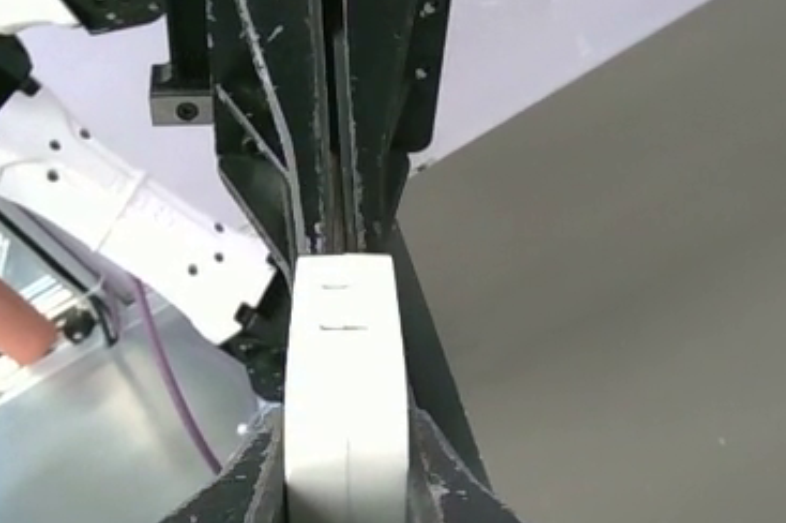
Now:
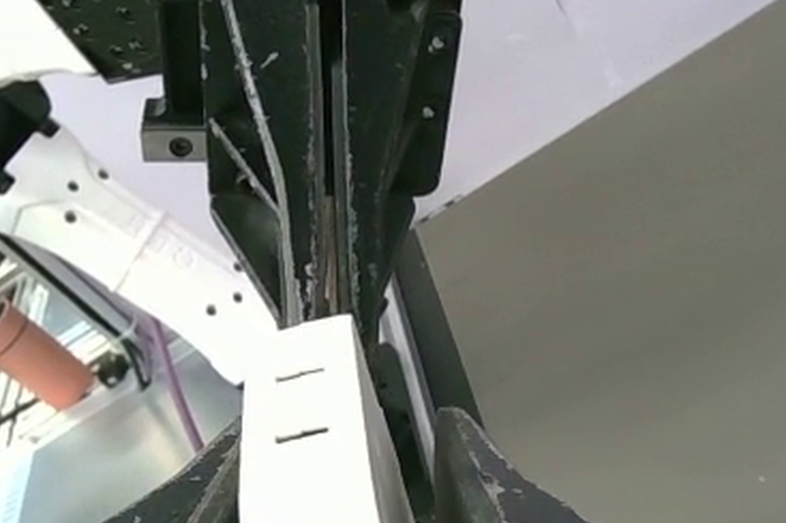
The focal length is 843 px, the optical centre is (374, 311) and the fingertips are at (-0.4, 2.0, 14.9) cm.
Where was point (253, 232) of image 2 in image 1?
[260, 192]
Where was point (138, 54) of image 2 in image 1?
[120, 5]
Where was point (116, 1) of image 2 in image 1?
out of view
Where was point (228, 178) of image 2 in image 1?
[234, 140]
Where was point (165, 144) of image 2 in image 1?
[172, 109]
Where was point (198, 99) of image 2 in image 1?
[204, 66]
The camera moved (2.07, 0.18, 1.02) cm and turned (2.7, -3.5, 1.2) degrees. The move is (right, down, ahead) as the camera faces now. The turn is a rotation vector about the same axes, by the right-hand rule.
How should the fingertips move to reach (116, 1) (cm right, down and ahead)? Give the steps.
In image 1: out of view, so can't triangulate
Depth by eye ≈ 29.0 cm
Right of the camera ≈ -9.0 cm
Down from the camera ≈ -10.8 cm
From the fingertips = (right, down, depth) - fingertips = (-9.0, -10.8, 29.0) - (-0.4, 2.0, 14.9) = (-8.6, -12.8, 14.1) cm
If I closed now, would that point be between the fingertips? no
